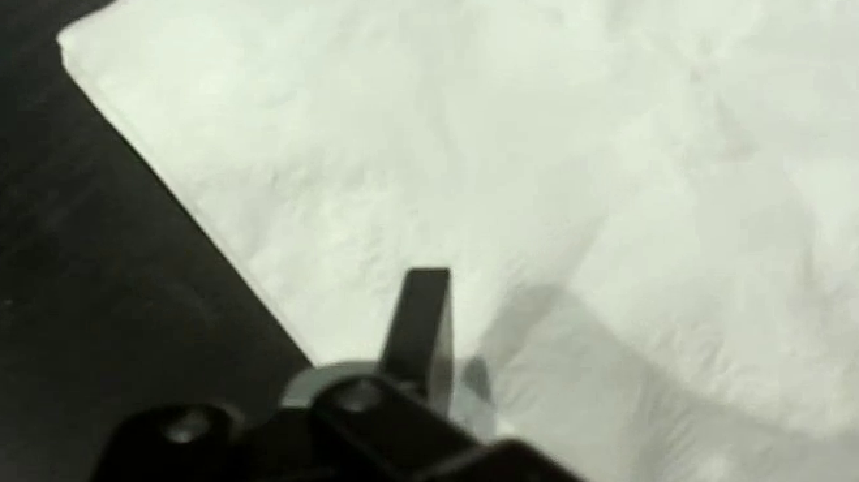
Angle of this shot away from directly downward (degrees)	18
